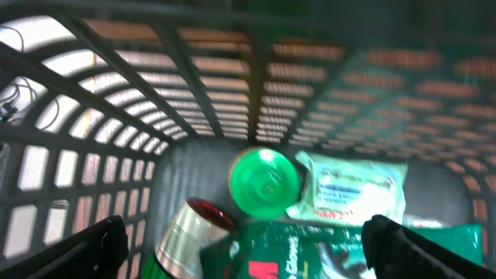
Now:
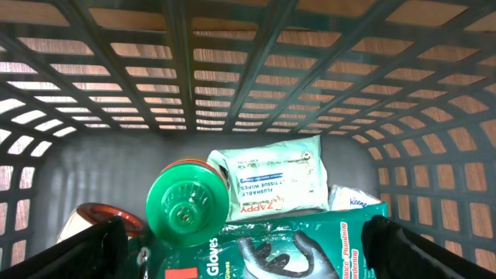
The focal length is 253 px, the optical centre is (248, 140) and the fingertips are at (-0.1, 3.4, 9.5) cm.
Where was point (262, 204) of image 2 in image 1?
[334, 213]
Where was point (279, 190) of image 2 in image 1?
[354, 205]
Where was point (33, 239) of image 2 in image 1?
[148, 221]
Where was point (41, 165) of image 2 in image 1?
[159, 161]
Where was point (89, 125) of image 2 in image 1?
[198, 131]
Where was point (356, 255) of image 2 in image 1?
out of view
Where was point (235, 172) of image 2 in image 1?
[317, 176]
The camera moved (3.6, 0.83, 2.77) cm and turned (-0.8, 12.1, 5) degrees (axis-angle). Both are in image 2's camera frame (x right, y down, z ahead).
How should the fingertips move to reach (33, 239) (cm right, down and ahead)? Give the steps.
Same point in image 1: (148, 221)
Lens distortion: small
Without the rotation = (148, 221) rotated by (0.8, -12.1, -5) degrees = (89, 238)
Disparity in x = 89 - 33 = 56 px
Pixels from centre = 89 - 248 = -159 px
Depth = (focal length * move right - pixels from centre * move ahead) / disparity = (253 * 3.6 - (-159) * 2.77) / 56 = (910.8 - (-440.43)) / 56 = 1351.23 / 56 = 24.1 cm
Right of the camera ~ -20.8 cm
Down from the camera ~ 9.7 cm
From the fingertips = (right, down, depth) - fingertips = (-20.8, 9.7, 24.1) - (-0.1, 3.4, 9.5) = (-20.7, 6.3, 14.6) cm
Between the fingers? no
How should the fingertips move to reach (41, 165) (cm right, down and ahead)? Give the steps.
Same point in image 1: (159, 161)
Lens distortion: small
Without the rotation = (159, 161) rotated by (0.8, -12.1, -5) degrees = (96, 170)
Disparity in x = 96 - 41 = 55 px
Pixels from centre = 96 - 248 = -152 px
Depth = (focal length * move right - pixels from centre * move ahead) / disparity = (253 * 3.6 - (-152) * 2.77) / 55 = (910.8 - (-421.04)) / 55 = 1331.84 / 55 = 24.2 cm
Right of the camera ~ -20.2 cm
Down from the camera ~ 2.5 cm
From the fingertips = (right, down, depth) - fingertips = (-20.2, 2.5, 24.2) - (-0.1, 3.4, 9.5) = (-20.1, -0.9, 14.7) cm
Between the fingers? no
